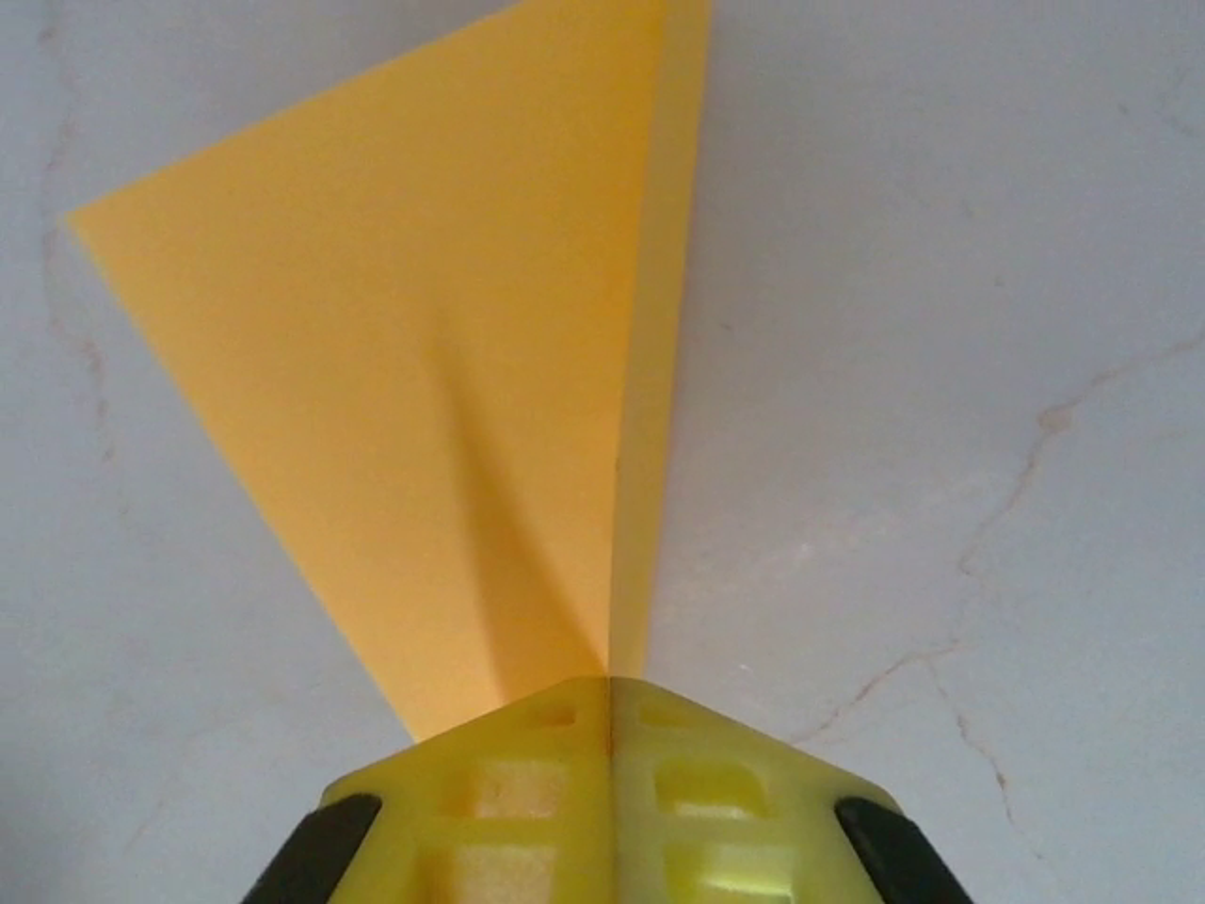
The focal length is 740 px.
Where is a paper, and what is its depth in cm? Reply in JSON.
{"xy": [403, 292], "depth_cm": 11.9}
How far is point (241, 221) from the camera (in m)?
0.118
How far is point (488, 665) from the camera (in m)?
0.149
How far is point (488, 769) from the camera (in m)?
0.072
